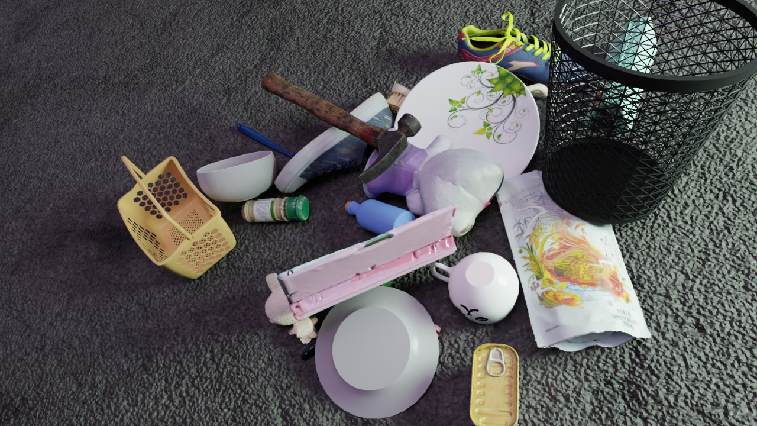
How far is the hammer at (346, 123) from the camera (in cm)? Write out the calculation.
Opposite edges: (269, 73), (378, 176)
Actual size parallel to the image plane: about 24.0 cm
Size in pixels = sqrt((378 - 269)^2 + (176 - 73)^2) = 150 px
Focal length: about 540 px
Depth = focal length * actual size / size in pixels = 540 * 24.0 / 150 = 86.4 cm
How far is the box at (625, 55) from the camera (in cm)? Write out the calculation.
Opposite edges: (648, 16), (614, 130)
Actual size parallel to the image plane: about 18.5 cm
Size in pixels = sqrt((648 - 614)^2 + (130 - 16)^2) = 119 px
Depth = focal length * actual size / size in pixels = 540 * 18.5 / 119 = 83.9 cm
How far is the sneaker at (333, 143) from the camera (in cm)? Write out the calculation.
Opposite edges: (282, 193), (391, 111)
Actual size parallel to the image plane: about 22.7 cm
Size in pixels = sqrt((391 - 282)^2 + (193 - 111)^2) = 136 px
Depth = focal length * actual size / size in pixels = 540 * 22.7 / 136 = 90.1 cm
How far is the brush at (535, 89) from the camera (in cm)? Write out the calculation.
Opposite edges: (387, 102), (544, 84)
Actual size parallel to the image plane: about 26.5 cm
Size in pixels = sqrt((544 - 387)^2 + (102 - 84)^2) = 158 px
Depth = focal length * actual size / size in pixels = 540 * 26.5 / 158 = 90.6 cm
